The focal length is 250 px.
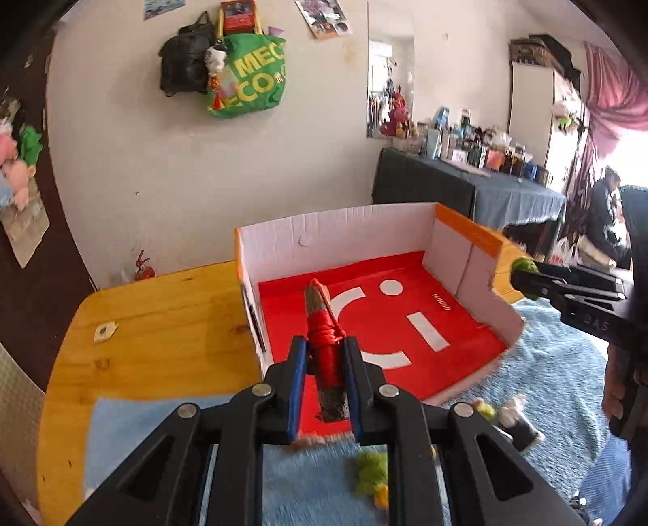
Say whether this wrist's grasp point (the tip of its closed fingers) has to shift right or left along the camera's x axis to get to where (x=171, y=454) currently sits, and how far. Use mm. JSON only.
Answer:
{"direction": "left", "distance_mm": 39}

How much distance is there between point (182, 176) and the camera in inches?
38.34

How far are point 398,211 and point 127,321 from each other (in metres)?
0.44

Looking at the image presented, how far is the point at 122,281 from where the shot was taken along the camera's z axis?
1.08 m

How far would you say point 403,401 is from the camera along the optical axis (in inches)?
2.67

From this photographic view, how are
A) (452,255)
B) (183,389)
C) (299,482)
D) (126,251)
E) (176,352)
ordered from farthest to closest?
(126,251)
(452,255)
(176,352)
(183,389)
(299,482)

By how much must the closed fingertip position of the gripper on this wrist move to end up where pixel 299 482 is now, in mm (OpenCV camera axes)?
(-20, 129, 22)

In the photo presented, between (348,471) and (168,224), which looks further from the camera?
(168,224)

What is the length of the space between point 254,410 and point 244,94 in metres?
1.09

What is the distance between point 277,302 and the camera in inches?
12.69

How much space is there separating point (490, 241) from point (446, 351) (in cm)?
14.0

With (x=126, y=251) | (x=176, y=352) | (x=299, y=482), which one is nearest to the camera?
(x=299, y=482)

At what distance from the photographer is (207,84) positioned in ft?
2.23

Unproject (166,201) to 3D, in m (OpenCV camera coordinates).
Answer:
(-0.786, -0.396, 1.009)

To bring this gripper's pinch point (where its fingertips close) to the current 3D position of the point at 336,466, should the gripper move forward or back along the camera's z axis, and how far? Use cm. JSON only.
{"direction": "forward", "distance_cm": 3.4}

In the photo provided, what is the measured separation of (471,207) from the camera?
2.504ft

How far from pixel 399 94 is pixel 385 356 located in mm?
1398

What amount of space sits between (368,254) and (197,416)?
313 mm

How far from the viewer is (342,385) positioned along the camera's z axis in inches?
3.95

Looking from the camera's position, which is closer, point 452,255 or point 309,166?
point 452,255

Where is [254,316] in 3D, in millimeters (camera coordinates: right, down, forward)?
(-66, 34, 226)

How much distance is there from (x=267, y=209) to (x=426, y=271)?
1041mm

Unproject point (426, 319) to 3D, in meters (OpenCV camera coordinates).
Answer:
(0.129, 0.049, 0.294)

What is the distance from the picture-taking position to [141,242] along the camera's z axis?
1071 mm

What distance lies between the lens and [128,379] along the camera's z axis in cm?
22.0

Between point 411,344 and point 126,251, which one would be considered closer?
point 411,344

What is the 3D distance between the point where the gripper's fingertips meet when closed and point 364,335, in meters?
0.16
